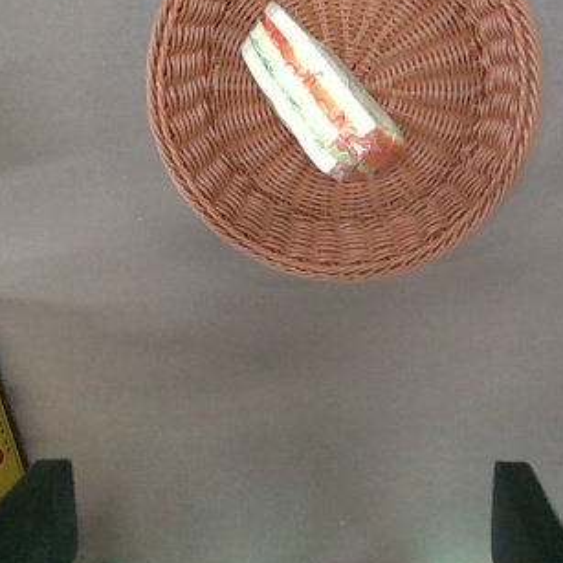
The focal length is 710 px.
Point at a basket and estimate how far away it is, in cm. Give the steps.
Location: (193, 187)
Edge pixels: (147, 78), (541, 78)
Size in the image = 541 - 147 = 394 px
True size ≈ 29.0 cm
Depth = focal length * true size / size in the image = 710 * 29.0 / 394 = 52.3 cm
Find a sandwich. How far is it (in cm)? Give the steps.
Location: (321, 94)
Edge pixels: (282, 123), (346, 68)
Size in the image = sqrt((346 - 282)^2 + (123 - 68)^2) = 84 px
True size ≈ 5.8 cm
Depth = focal length * true size / size in the image = 710 * 5.8 / 84 = 49.0 cm
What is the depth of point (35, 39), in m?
0.579
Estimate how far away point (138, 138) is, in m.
0.599
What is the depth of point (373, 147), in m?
0.467
